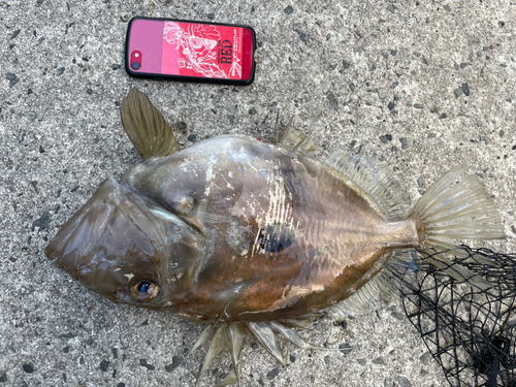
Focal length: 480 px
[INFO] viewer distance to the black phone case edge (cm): 53.4
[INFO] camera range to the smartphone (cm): 53.5
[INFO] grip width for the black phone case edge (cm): 6.5
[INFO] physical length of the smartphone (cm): 14.1
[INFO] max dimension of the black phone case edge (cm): 14.3
